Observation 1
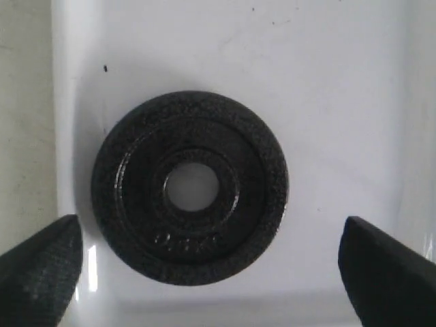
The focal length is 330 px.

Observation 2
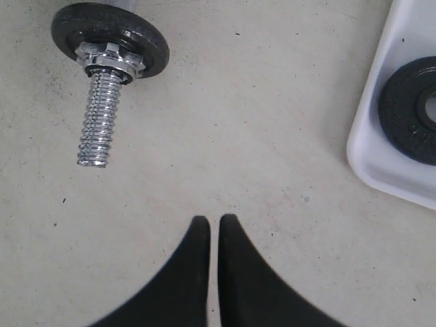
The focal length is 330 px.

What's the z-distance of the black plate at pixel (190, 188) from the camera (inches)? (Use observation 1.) 6.4
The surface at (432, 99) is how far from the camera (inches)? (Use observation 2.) 11.3
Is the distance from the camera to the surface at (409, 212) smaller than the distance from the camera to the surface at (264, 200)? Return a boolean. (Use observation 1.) False
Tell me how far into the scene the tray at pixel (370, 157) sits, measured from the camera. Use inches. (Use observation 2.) 11.4
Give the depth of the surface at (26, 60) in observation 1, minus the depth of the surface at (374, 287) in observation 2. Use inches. -4.7
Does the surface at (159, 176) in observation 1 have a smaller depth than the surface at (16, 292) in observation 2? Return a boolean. True
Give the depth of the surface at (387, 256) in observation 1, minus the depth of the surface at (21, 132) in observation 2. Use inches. -9.2
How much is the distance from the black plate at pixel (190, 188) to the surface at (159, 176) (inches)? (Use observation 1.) 0.8
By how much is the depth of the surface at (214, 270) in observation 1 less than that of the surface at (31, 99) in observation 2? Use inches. 6.8
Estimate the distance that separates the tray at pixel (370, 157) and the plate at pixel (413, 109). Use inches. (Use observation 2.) 2.0
